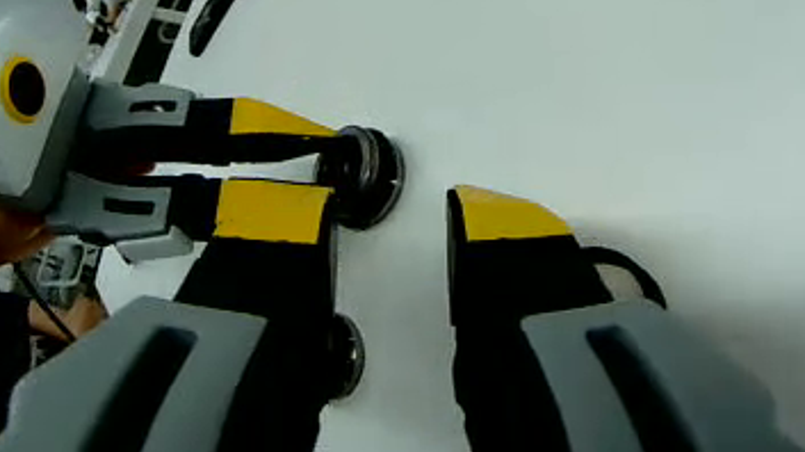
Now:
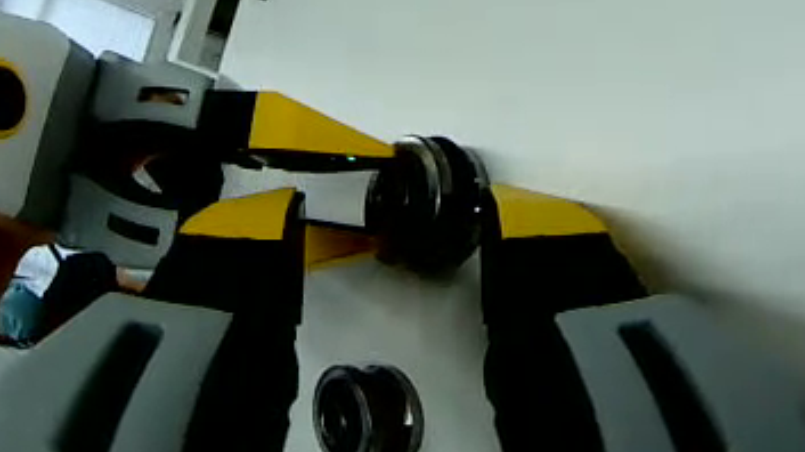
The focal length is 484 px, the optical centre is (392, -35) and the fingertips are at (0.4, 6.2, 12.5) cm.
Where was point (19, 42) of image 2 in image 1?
[42, 45]
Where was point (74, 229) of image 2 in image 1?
[67, 214]
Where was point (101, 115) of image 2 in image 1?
[95, 124]
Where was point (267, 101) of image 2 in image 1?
[243, 104]
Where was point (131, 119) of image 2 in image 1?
[124, 126]
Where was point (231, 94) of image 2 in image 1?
[211, 101]
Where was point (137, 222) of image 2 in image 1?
[133, 200]
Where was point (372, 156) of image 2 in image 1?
[321, 136]
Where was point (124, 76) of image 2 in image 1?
[115, 94]
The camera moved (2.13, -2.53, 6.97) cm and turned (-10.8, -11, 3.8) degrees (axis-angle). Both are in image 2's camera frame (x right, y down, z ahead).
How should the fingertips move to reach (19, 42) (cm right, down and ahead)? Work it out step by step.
In image 1: (42, 45)
Lens distortion: too large to triangulate
Depth ≈ 13.6 cm
Right of the camera ≈ -13.6 cm
Down from the camera ≈ 2.8 cm
From the fingertips = (right, down, depth) - fingertips = (-13.6, 2.8, 13.6) - (0.4, 6.2, 12.5) = (-14.0, -3.4, 1.1) cm
Between the fingers? no
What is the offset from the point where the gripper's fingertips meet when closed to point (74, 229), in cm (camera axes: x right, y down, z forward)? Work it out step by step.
In image 1: (67, 214)
Lens distortion: too large to triangulate
Depth ≈ 13.2 cm
Right of the camera ≈ -12.0 cm
Down from the camera ≈ 9.9 cm
From the fingertips = (right, down, depth) - fingertips = (-12.0, 9.9, 13.2) - (0.4, 6.2, 12.5) = (-12.4, 3.7, 0.7) cm
Between the fingers? no
